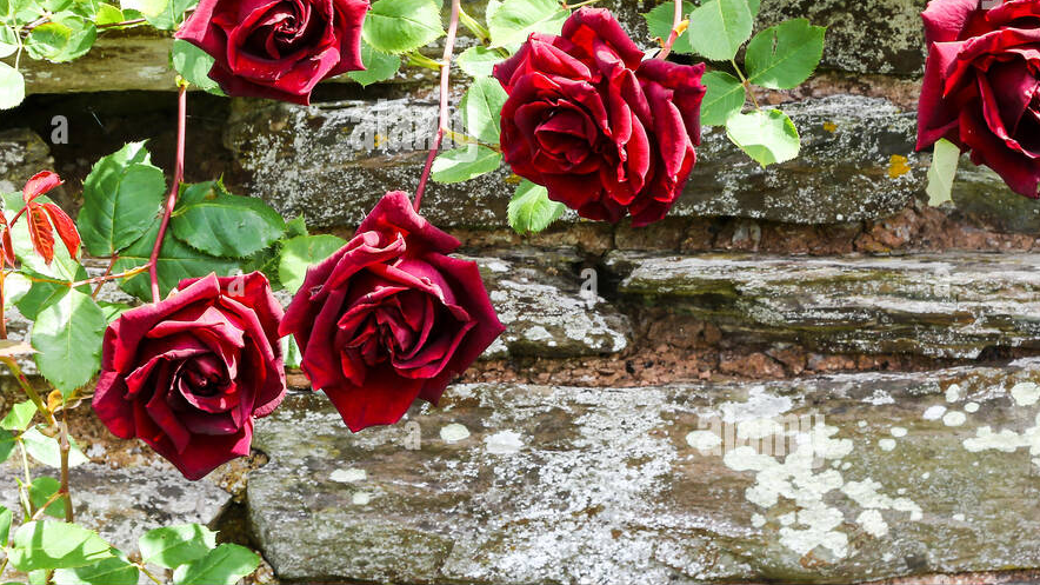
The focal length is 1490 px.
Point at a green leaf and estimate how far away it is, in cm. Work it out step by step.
Location: (119, 200)
Opposite edges: (94, 256), (144, 141)
Size in the image = √((144 − 94)² + (256 − 141)²) = 125 px
Real size ≈ 5.5 cm
Depth = focal length × real size ÷ size in the image = 1490 × 5.5 ÷ 125 = 65.6 cm
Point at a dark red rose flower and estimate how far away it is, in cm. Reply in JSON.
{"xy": [1026, 78], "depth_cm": 55.9}
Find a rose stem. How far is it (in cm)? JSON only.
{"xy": [448, 52], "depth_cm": 63.1}
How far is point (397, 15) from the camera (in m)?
0.639
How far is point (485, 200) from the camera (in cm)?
79.3
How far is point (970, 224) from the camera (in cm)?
80.9
